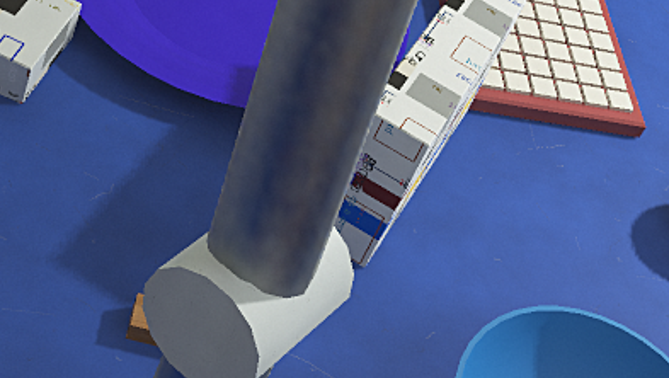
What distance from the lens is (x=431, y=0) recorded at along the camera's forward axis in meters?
1.029

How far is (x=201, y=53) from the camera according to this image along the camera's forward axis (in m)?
0.914

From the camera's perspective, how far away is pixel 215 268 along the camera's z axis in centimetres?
53.5

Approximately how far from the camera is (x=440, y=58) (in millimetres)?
824

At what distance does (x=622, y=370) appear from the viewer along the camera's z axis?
81.7 cm

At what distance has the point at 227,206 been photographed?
1.721 ft

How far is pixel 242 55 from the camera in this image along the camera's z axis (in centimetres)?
92.5
